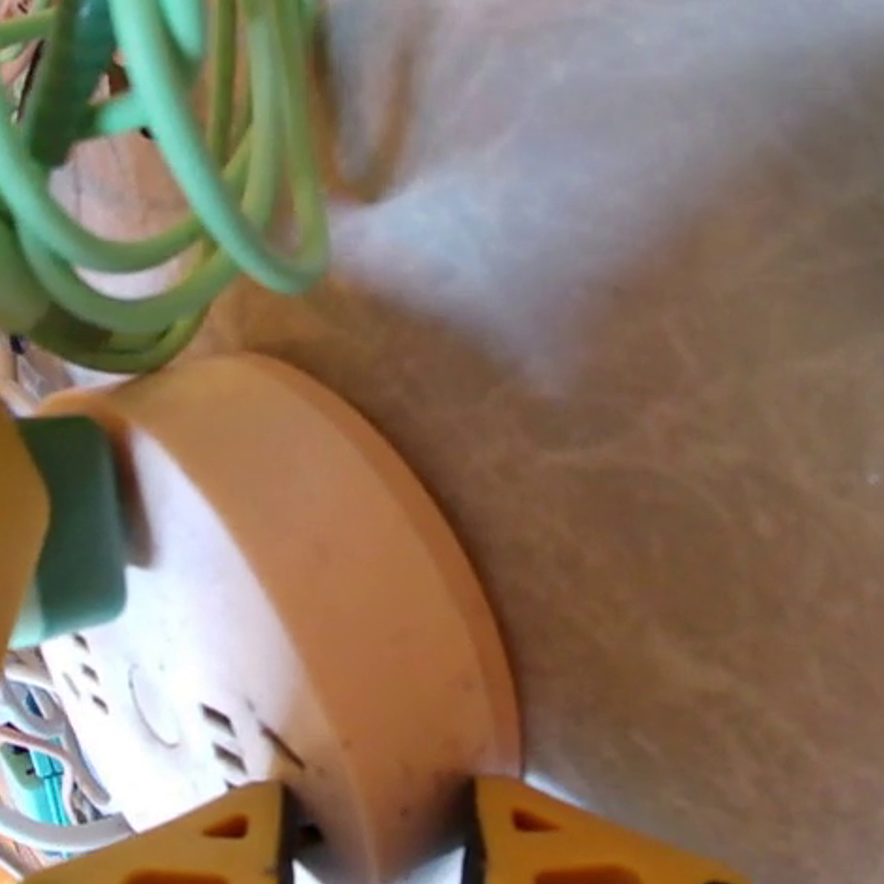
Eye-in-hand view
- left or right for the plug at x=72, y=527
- left
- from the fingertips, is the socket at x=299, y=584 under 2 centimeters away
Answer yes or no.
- no
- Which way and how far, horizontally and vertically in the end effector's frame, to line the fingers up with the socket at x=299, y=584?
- left: 1.1 centimeters, up: 2.8 centimeters
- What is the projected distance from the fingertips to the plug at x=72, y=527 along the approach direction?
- 1.6 centimeters
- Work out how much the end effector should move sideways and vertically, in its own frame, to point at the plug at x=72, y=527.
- left: 4.0 centimeters, up: 2.8 centimeters
